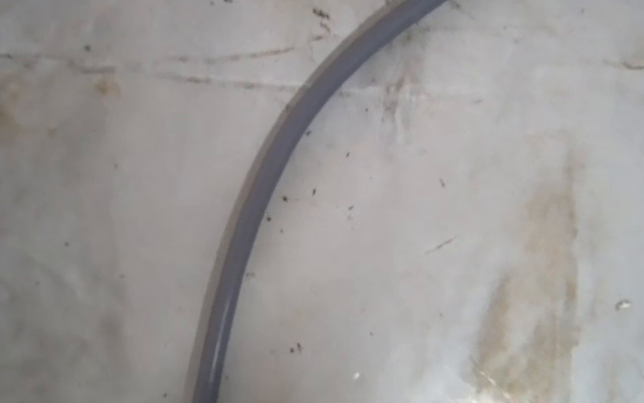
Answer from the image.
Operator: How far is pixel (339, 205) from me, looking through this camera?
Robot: ~10.1 cm
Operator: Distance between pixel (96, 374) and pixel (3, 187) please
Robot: ~4.2 cm
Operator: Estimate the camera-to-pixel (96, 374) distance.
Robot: ~8.9 cm
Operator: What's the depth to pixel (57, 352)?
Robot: ~8.9 cm
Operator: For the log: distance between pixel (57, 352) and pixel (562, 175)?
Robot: ~11.6 cm
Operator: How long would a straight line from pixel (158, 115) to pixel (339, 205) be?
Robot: ~4.3 cm
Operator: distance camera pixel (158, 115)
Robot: ~9.9 cm
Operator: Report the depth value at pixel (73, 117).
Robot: ~9.7 cm
